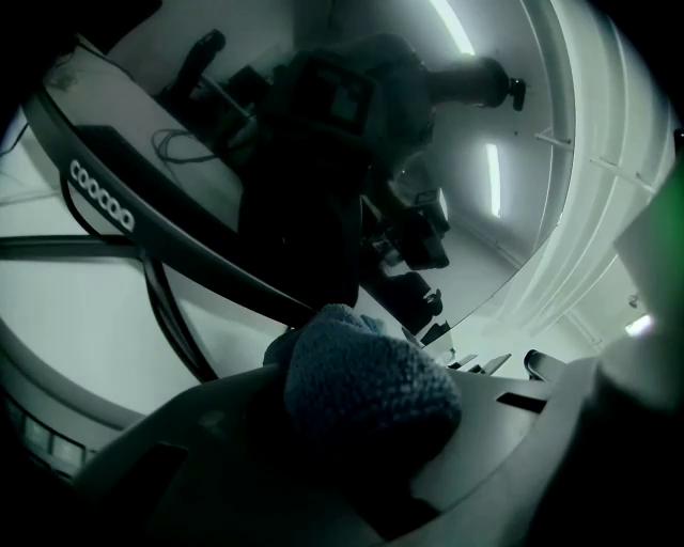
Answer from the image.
[INFO] depth order the surface at (459, 328) vs the surface at (481, 340) - farther: surface at (481, 340)
[INFO] the surface at (486, 338) z distance from camera (metres): 1.83
[INFO] the surface at (459, 328) → the surface at (481, 340) length (metres): 0.92
